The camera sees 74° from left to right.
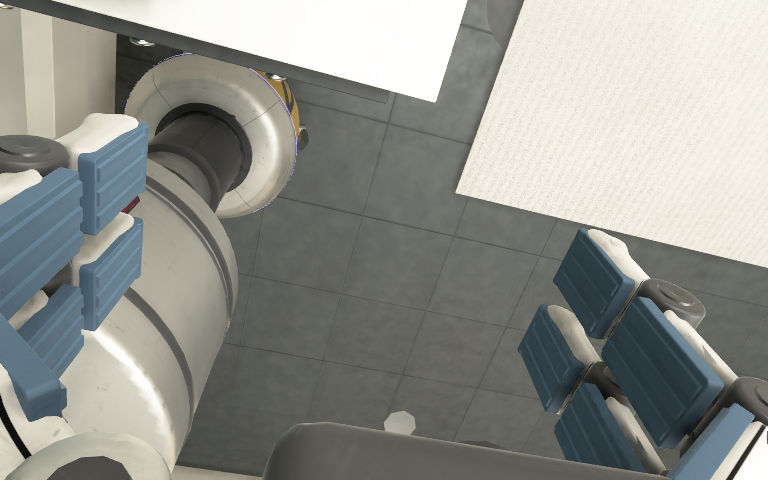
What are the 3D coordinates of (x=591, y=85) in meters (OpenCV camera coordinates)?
(0.570, -0.425, 1.397)

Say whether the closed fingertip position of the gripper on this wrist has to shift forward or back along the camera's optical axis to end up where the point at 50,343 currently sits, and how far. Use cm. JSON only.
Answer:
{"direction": "back", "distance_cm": 4.7}

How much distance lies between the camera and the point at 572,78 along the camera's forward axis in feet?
4.547

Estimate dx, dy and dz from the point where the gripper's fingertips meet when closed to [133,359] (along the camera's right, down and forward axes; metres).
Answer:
(-0.185, 0.089, 0.241)

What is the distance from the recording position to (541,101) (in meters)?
1.413

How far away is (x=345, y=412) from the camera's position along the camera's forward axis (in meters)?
1.974

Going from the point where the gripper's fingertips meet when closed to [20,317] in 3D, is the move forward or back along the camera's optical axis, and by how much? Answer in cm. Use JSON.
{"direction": "back", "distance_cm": 5.0}

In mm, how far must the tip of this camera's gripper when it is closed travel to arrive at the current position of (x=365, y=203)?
1415

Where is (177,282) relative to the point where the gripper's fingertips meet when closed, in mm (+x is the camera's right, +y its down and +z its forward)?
(-189, 37, 334)

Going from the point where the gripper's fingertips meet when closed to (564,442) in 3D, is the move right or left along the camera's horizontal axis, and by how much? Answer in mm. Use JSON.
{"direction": "right", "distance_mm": 55}

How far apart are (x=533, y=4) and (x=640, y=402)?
1.384 meters

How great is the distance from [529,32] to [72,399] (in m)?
1.301

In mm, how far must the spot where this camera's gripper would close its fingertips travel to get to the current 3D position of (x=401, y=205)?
1423

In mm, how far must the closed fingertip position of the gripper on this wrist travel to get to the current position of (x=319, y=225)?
1453

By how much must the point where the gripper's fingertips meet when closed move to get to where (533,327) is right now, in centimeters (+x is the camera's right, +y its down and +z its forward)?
(5.5, 2.5, 1.2)

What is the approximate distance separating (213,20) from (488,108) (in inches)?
39.94

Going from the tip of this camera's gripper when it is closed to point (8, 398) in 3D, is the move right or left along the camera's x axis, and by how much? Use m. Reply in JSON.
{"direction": "left", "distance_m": 0.034}

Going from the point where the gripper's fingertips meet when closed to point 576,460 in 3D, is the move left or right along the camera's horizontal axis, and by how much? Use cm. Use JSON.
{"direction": "right", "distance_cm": 5.6}

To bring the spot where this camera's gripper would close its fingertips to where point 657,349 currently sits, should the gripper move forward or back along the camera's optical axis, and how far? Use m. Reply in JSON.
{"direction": "back", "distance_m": 0.042}

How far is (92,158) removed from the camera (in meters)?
0.105
